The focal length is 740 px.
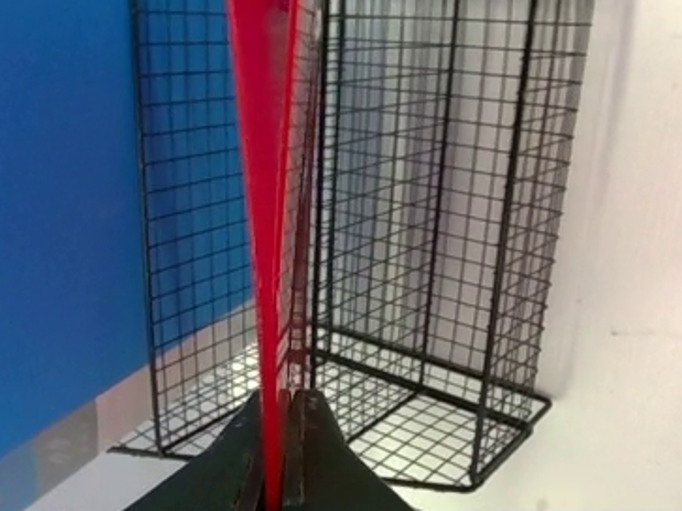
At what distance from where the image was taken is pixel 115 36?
1.033ft

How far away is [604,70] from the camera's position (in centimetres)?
39.6

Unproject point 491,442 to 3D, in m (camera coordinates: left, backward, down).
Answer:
(-0.092, -0.446, 0.115)

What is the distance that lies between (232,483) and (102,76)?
10.05 inches

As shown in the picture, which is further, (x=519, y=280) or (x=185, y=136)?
(x=519, y=280)

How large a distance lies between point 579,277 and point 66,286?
0.921ft

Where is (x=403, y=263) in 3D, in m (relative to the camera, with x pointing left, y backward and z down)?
(-0.041, -0.494, 0.006)

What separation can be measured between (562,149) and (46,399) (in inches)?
11.71

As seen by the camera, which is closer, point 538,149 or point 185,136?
point 185,136

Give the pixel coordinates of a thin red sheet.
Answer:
(265,153)

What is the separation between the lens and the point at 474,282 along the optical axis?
0.467 m

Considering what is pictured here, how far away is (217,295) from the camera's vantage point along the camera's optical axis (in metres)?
0.413

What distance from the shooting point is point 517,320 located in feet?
1.484

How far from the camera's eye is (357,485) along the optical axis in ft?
0.303

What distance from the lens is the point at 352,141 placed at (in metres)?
0.491

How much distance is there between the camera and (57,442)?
0.321 m

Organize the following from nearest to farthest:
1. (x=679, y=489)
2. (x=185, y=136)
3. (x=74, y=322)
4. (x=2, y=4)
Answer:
(x=2, y=4), (x=74, y=322), (x=185, y=136), (x=679, y=489)

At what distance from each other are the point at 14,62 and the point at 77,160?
0.048 m

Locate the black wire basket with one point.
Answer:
[440, 207]
